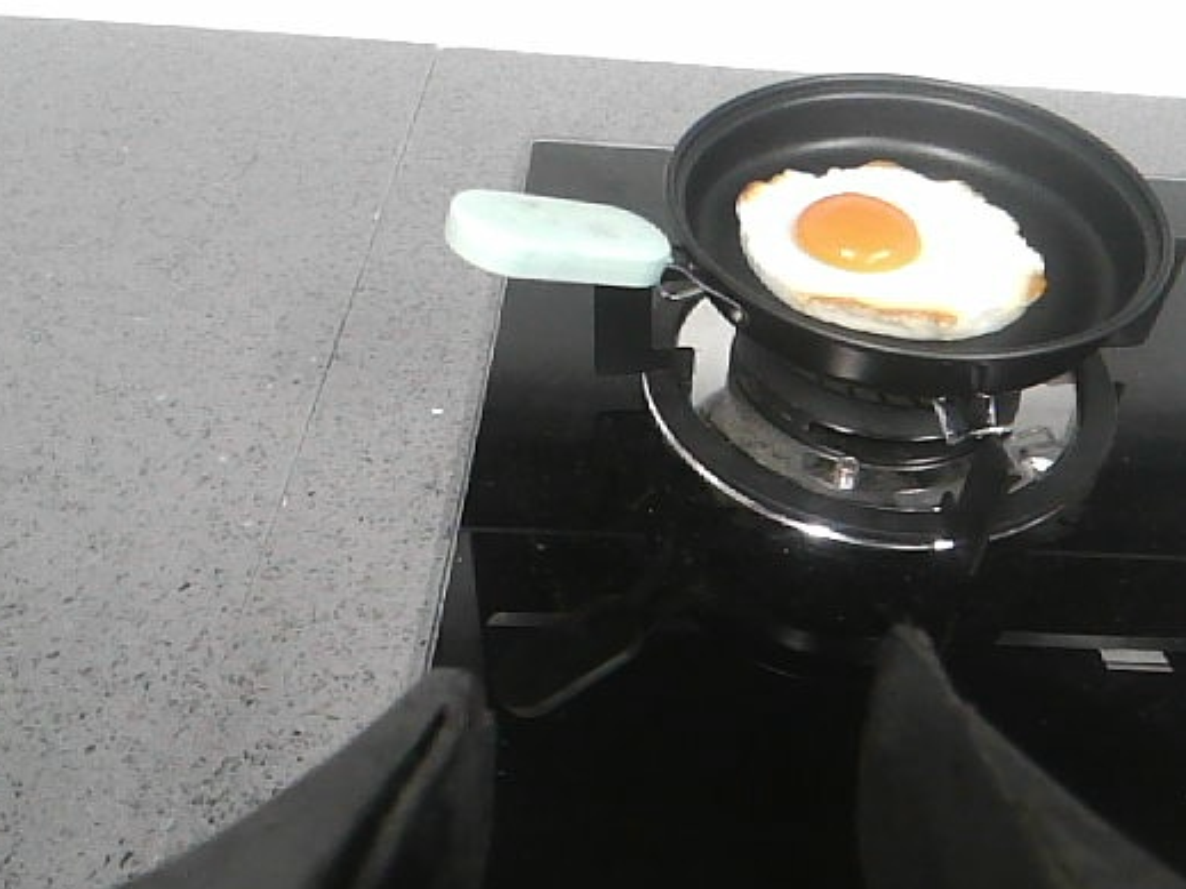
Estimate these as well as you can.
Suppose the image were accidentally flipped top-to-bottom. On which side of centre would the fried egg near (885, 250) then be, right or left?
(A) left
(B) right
B
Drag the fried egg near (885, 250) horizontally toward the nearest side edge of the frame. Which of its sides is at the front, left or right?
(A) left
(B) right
B
